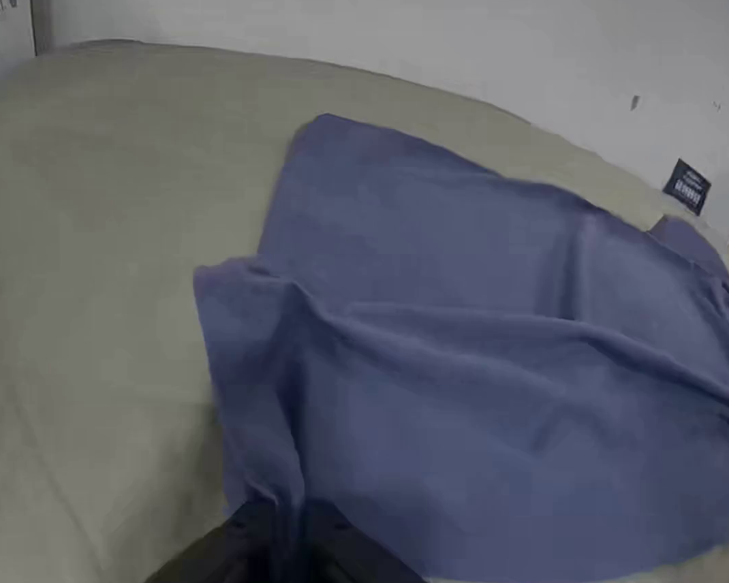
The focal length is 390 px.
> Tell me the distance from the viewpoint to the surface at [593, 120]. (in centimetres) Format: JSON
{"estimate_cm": 85.2}
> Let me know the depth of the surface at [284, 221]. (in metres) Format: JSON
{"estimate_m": 0.219}
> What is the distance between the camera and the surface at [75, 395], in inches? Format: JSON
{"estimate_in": 4.5}
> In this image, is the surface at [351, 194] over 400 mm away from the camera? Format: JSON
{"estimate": false}
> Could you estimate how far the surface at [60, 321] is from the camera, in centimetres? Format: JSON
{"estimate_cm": 13.5}
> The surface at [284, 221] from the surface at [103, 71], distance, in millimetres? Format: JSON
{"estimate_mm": 533}
